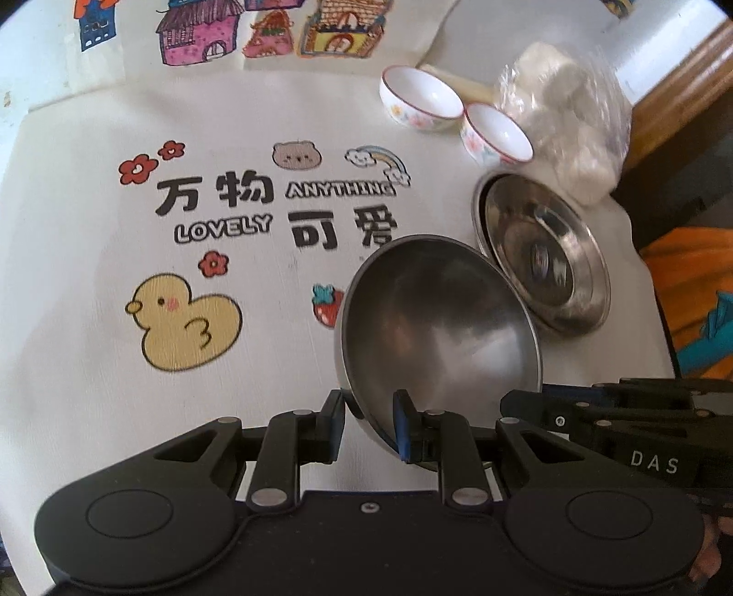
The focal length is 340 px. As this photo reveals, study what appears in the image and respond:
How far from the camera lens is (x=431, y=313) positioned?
0.609ft

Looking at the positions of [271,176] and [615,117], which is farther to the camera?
[615,117]

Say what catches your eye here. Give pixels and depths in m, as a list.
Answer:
- steel bowl (440,330): 0.187 m
- tablecloth (138,229): 0.183 m

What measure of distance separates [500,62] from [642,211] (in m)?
0.49

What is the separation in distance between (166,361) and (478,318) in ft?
0.60

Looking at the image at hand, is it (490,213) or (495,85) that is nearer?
(490,213)

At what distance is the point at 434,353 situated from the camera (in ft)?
0.60

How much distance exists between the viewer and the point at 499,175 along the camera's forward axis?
275mm

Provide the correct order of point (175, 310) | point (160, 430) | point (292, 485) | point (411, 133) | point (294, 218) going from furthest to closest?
1. point (411, 133)
2. point (294, 218)
3. point (175, 310)
4. point (160, 430)
5. point (292, 485)

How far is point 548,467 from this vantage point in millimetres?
64

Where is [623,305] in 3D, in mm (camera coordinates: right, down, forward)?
(314, -13, 340)

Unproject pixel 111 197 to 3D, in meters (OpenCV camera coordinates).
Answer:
(-0.183, -0.083, 0.180)

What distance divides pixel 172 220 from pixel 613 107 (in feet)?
1.50

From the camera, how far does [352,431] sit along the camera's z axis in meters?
0.19

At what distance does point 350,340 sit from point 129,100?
0.29 m

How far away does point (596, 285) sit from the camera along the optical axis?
0.28 m

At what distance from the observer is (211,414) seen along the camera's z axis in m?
0.17

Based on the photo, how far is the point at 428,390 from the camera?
175 millimetres
